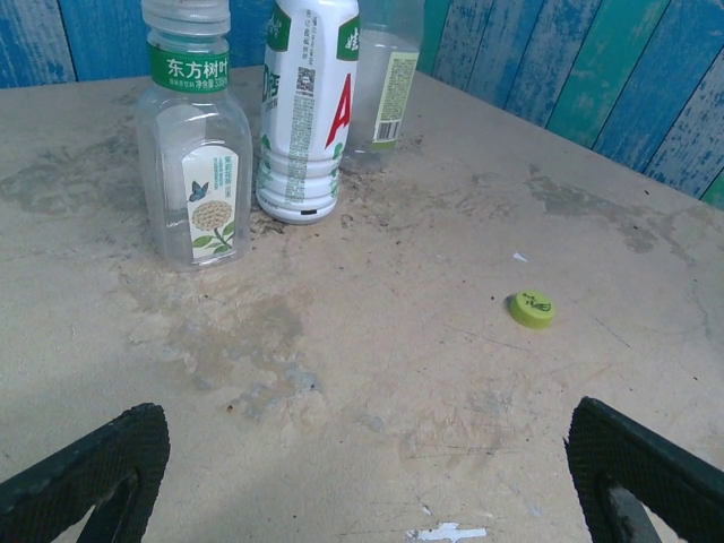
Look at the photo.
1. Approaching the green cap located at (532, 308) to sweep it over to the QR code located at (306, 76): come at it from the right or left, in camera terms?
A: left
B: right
B
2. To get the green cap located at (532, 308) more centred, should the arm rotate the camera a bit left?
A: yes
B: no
B
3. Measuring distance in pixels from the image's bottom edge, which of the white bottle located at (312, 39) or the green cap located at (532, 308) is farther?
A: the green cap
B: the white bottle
B
